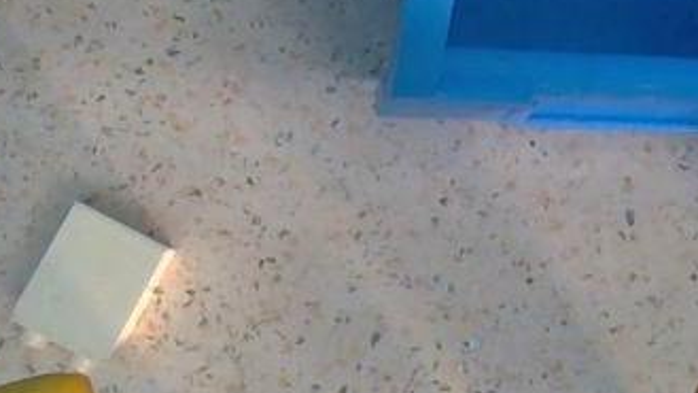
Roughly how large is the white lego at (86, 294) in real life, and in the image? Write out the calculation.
Real span ~ 3.8 cm
Opposite edges: (60, 345), (122, 226)
Apparent span = sqrt((122 - 60)**2 + (345 - 226)**2) = 134 px
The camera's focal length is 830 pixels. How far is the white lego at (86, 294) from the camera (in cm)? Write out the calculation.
Depth = focal length * real span / apparent span = 830 * 3.8 / 134 = 23.5 cm
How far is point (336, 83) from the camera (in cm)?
27.5
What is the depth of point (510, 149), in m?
0.278
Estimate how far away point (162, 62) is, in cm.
27.0
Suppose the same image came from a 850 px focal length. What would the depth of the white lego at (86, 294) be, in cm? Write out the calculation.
Depth = focal length * real span / apparent span = 850 * 3.8 / 134 = 24.1 cm
